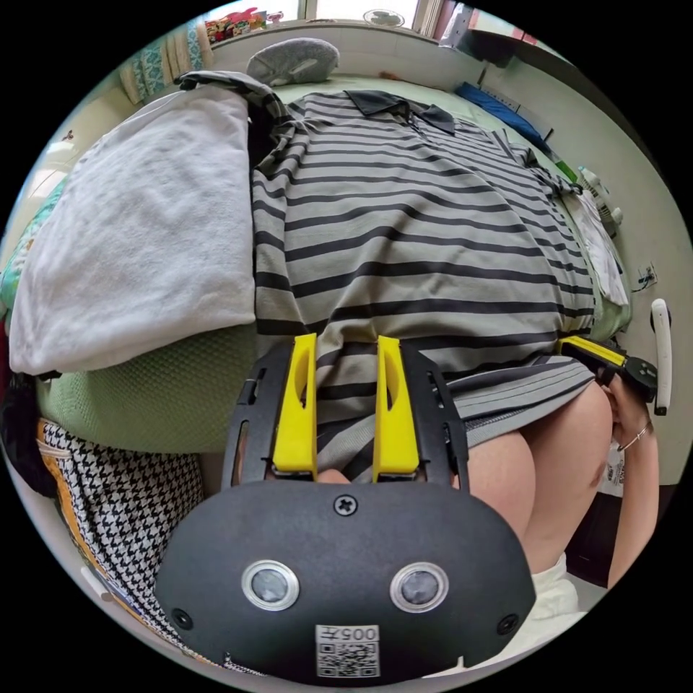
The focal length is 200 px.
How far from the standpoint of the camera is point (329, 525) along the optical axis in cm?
4.2

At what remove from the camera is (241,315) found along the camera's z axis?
13.9 centimetres

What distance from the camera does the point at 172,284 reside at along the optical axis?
0.346 feet

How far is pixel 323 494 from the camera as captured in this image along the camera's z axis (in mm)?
49

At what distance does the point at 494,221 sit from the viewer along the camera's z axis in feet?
0.720

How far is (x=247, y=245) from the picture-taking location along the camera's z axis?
0.433 feet

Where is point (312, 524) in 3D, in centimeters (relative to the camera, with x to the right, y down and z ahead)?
(-1.0, 4.6, 4.2)

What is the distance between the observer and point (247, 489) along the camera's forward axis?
0.157 ft

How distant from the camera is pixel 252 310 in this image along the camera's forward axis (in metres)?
0.143

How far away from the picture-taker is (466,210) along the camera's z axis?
218 millimetres
